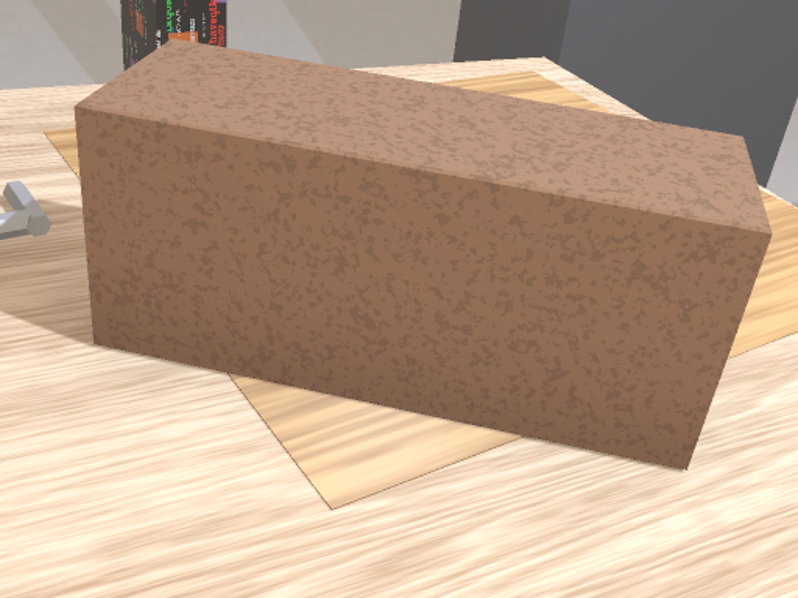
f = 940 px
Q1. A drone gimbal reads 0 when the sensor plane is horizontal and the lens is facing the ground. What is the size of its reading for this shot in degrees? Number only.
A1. 58

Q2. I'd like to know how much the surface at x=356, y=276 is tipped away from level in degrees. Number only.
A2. 90

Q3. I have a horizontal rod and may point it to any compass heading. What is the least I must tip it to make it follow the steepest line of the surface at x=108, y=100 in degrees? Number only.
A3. 1

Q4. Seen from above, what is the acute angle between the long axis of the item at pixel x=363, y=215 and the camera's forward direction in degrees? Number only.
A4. 82

